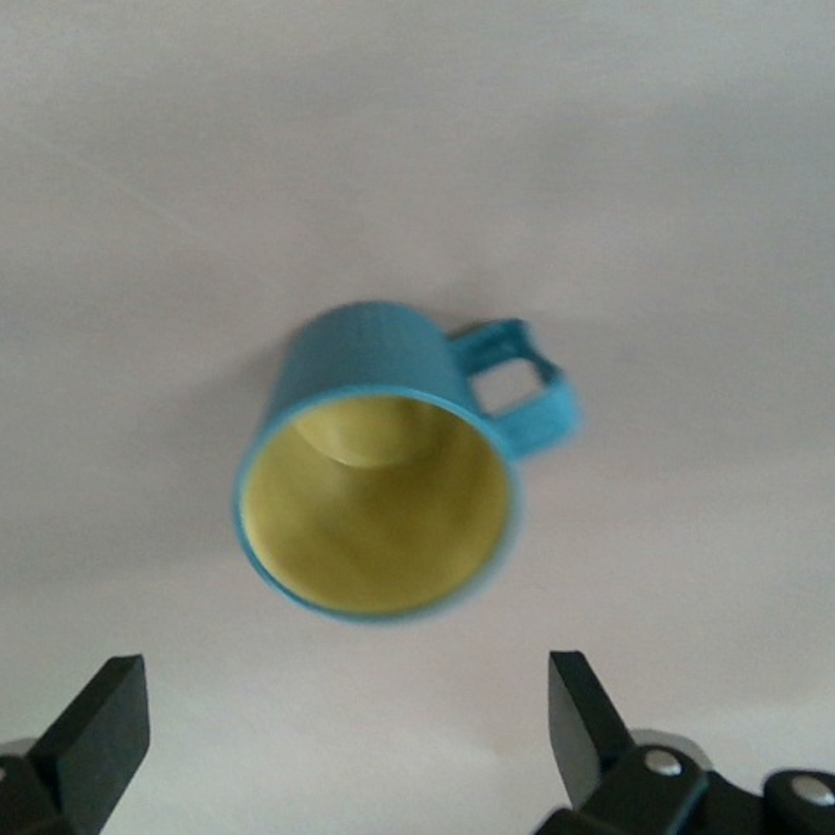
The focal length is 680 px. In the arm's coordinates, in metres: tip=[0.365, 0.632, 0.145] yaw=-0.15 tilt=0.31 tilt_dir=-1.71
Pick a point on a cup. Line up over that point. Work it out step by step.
Cup: at (380, 486)
Where the gripper would land: (360, 434)
Error right in the picture ≈ 0.008 m
Error up in the picture ≈ -0.017 m
Picture right, in the arm's axes = (cos(yaw), sin(yaw)) = (cos(-0.15), sin(-0.15)) = (0.989, -0.149)
Picture up, in the arm's axes = (-sin(yaw), cos(yaw)) = (0.149, 0.989)
Move = error right × picture right + error up × picture up = 0.008 × (0.989, -0.149) + (-0.017) × (0.149, 0.989) = (0.005, -0.018) m
Goal = tip + move = (0.365, 0.632) + (0.005, -0.018) = (0.370, 0.614) m
Length of the move = √(0.005² + (-0.018)²) = 0.019 m
Lined up before the move (within 0.02 m)? 0.019 < 0.02, so yes
